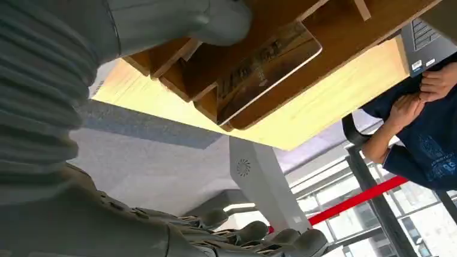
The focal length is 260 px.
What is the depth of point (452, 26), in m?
0.208
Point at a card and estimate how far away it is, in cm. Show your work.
Location: (266, 66)
Edges: (217, 102), (311, 33)
Size in pixels = √((311 - 217)² + (102 - 33)²) = 117 px
True size ≈ 5.3 cm
Depth = focal length · true size / size in pixels = 260 · 5.3 / 117 = 11.8 cm
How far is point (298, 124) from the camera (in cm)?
51.9
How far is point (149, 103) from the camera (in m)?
0.330
